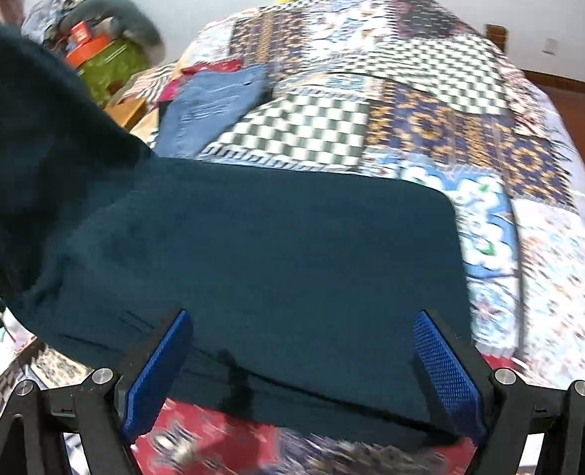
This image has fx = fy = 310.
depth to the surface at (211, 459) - 123 mm.
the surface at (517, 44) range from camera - 1029 mm.
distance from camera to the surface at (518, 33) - 978 mm.
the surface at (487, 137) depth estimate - 341 mm.
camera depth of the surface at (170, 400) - 146 mm.
